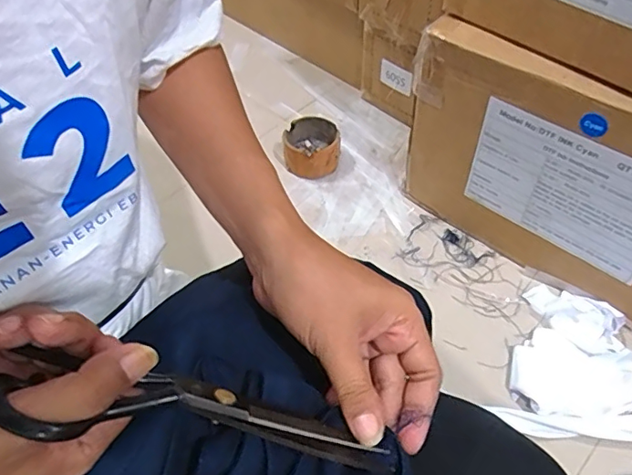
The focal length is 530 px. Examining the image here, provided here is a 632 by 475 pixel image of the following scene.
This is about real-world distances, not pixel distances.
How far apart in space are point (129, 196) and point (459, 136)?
16.43 inches

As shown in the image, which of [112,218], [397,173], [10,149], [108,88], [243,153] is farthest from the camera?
[397,173]

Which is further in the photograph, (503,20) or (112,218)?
(503,20)

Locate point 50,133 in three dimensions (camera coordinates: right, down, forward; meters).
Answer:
(-0.125, -0.049, 0.249)

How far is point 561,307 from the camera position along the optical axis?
1.985 feet

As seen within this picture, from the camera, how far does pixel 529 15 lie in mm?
492

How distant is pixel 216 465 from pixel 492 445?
8.23 inches

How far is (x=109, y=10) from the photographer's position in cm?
25.3

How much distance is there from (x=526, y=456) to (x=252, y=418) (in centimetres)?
22.4

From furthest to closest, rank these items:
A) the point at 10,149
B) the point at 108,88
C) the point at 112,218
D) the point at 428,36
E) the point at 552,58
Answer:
the point at 428,36 > the point at 552,58 > the point at 112,218 > the point at 108,88 > the point at 10,149

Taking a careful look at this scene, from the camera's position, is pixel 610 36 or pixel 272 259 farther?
pixel 610 36

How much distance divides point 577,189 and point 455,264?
17.9 centimetres

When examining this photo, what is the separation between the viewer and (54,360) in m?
0.29

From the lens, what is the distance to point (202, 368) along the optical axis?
0.34 metres

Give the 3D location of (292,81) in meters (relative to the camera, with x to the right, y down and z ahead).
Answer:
(-0.041, -0.270, 0.913)

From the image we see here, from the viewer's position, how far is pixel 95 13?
0.25 m

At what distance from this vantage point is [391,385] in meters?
0.34

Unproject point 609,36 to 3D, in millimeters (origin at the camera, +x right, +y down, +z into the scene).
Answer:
(250, -171, 448)

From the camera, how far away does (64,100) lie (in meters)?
0.25

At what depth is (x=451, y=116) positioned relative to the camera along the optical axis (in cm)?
59.8

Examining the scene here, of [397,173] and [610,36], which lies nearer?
[610,36]

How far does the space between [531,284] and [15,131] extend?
59.4 centimetres

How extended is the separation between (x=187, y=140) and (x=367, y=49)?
49.9cm
